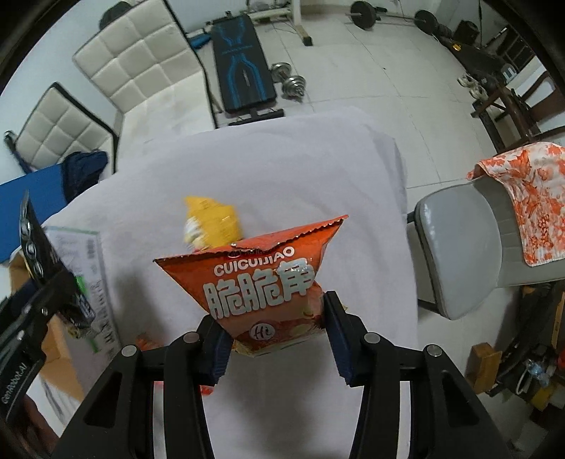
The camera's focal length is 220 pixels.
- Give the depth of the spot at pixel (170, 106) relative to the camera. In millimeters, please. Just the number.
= 617
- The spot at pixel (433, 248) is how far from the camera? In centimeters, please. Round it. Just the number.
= 50
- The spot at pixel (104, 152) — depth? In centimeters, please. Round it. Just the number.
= 62
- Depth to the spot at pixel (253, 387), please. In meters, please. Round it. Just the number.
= 0.23
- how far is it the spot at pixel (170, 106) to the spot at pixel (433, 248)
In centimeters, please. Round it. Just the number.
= 99
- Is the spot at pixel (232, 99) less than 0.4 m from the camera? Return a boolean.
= false
